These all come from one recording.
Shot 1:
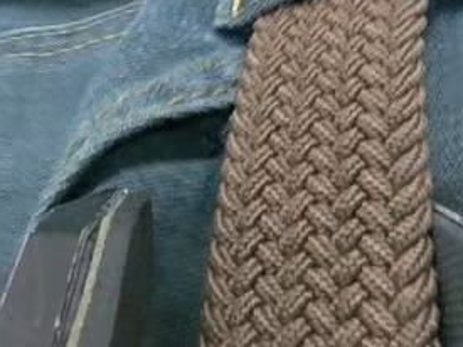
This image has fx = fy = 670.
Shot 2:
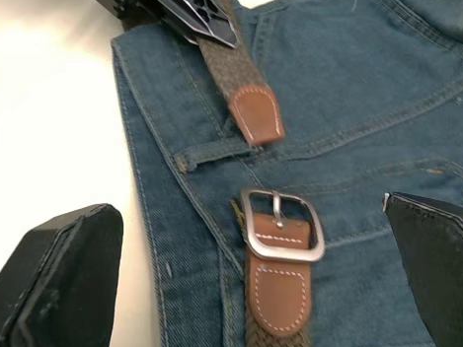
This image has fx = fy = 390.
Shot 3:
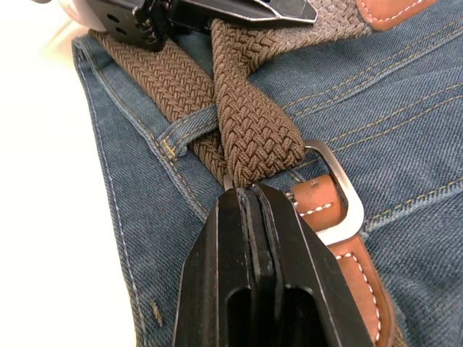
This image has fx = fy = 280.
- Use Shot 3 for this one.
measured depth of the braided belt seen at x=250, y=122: 10.9 cm
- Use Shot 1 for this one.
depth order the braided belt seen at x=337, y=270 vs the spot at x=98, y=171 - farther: the spot at x=98, y=171
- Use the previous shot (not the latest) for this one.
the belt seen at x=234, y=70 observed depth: 24.4 cm
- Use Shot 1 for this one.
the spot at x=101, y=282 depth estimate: 6.8 cm
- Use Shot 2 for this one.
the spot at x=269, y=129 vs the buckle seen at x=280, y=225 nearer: the buckle seen at x=280, y=225
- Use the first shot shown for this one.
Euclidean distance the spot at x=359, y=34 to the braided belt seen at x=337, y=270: 3.9 cm
